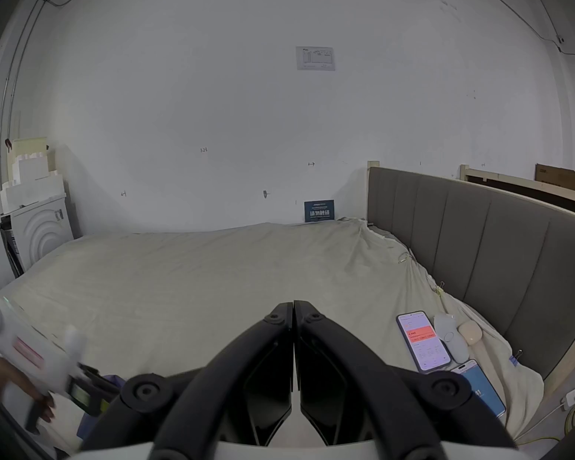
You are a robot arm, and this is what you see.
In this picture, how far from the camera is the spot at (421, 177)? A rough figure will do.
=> 0.61 m
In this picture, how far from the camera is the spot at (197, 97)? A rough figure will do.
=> 0.98 m
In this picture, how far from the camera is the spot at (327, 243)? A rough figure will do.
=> 0.87 m
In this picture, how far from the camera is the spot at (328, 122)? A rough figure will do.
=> 1.06 m
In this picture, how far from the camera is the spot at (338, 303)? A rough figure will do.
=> 0.52 m
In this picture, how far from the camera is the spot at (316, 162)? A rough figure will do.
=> 1.14 m
